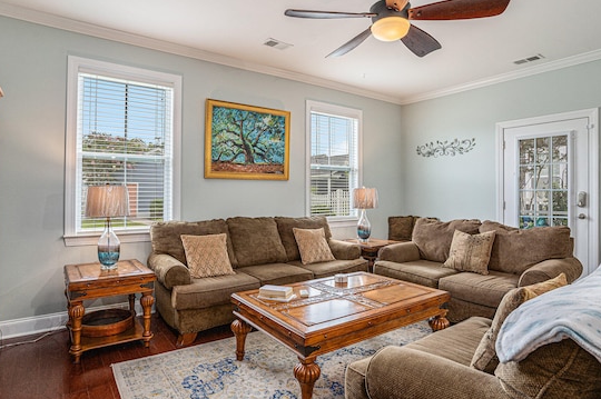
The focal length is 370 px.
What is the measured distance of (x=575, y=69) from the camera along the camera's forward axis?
13.6 ft

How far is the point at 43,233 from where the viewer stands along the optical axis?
125 inches

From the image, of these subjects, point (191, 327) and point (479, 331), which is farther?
point (191, 327)

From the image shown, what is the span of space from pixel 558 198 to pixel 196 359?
14.0 feet

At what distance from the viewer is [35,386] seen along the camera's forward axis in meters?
2.29

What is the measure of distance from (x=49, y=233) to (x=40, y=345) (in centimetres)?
91

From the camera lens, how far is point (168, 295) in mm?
3062

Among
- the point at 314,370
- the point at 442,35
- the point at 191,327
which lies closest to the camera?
the point at 314,370

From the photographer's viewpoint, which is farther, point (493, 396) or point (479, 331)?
point (479, 331)

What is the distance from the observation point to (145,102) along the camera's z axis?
12.1 ft

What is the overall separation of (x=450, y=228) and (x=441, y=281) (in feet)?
2.89

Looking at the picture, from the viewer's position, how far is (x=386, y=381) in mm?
1413

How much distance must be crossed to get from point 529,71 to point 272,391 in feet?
15.0

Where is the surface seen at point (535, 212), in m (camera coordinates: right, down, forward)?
(2.85, 0.16, 4.54)

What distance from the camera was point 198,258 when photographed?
3.33 meters

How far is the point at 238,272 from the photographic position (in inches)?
137

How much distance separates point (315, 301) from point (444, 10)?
210cm

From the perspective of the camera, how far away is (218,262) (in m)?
3.39

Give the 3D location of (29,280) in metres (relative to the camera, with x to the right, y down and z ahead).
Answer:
(-2.31, 0.69, 3.11)

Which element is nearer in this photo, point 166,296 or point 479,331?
point 479,331

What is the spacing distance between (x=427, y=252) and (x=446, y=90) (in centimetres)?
254

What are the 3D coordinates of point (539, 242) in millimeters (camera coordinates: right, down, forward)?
(2172, 393, 3412)

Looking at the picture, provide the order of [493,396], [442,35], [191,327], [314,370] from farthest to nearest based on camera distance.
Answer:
[442,35] > [191,327] > [314,370] > [493,396]
